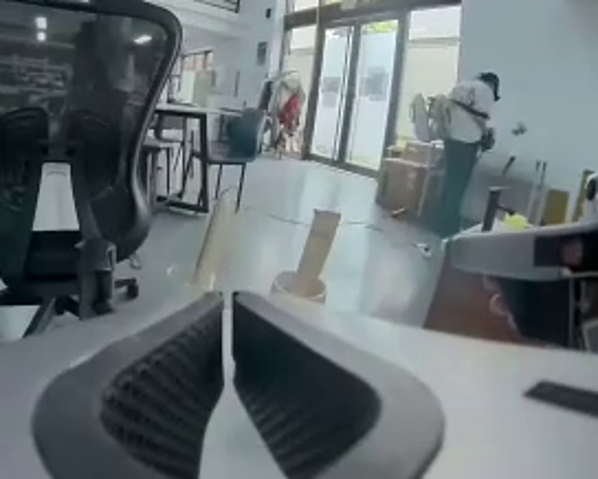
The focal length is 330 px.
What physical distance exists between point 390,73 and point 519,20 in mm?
1784

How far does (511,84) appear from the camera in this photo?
2.927 metres

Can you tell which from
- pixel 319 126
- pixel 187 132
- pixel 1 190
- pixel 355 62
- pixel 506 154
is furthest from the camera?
pixel 319 126

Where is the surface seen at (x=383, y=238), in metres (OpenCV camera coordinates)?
(0.640, 0.004, 2.614)

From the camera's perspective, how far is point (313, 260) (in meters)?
0.538

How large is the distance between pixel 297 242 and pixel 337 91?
11.121ft

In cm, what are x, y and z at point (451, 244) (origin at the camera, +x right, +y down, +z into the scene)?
(11.2, 0.8, 25.0)

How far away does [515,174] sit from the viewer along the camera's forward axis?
3.063 m

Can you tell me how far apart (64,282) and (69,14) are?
0.626 m

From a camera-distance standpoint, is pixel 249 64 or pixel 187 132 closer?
pixel 187 132

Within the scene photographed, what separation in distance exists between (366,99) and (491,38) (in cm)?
189.2

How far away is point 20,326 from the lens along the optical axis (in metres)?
0.905

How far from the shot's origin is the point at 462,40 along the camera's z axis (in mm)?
3132

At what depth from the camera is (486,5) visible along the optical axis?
2.841m

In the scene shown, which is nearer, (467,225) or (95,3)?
(95,3)

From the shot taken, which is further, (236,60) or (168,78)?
(236,60)

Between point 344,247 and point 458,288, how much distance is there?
1.219 meters

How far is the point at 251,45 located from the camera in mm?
5261

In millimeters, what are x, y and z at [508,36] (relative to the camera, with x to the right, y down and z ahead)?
(2269, -1858, 2808)

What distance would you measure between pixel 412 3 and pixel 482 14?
1.072 meters

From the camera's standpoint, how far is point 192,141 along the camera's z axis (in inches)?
92.52

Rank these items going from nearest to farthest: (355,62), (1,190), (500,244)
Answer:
(500,244)
(1,190)
(355,62)

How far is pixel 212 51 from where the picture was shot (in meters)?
5.547
